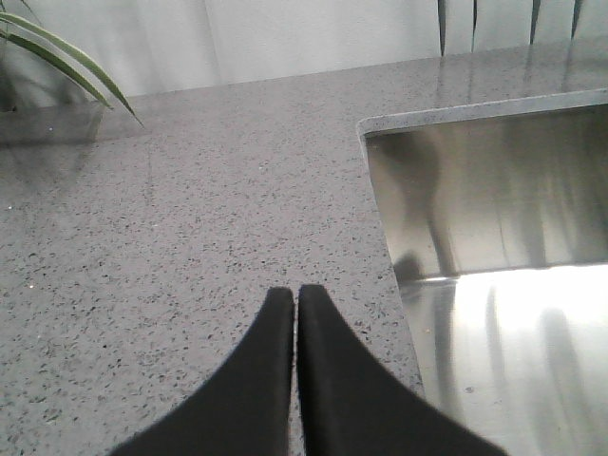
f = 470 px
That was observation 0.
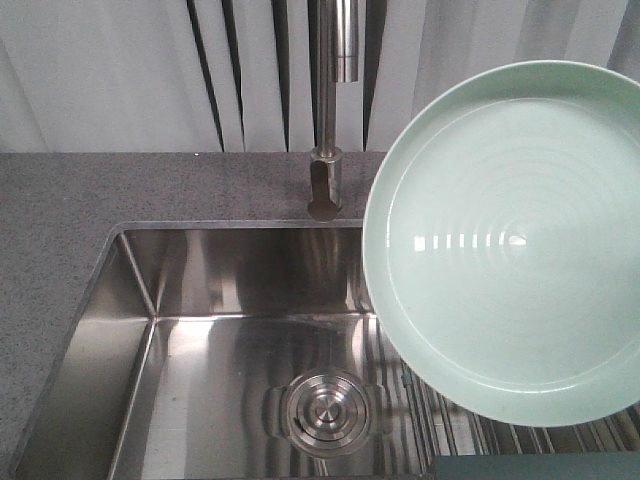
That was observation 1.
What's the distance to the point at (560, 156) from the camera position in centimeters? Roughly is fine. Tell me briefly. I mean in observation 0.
Maybe 45cm.
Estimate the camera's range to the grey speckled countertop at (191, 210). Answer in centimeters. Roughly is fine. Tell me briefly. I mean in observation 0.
Depth: 34cm.
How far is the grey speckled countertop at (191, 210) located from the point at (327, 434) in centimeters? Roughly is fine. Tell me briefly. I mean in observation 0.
Somewhere around 29cm.
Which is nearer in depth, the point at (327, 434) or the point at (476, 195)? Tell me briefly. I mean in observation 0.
The point at (327, 434) sits closer.
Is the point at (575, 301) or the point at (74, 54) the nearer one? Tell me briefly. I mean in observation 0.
Should be the point at (74, 54).
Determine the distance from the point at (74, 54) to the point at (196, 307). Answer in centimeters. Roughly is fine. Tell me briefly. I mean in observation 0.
Looks like 29cm.
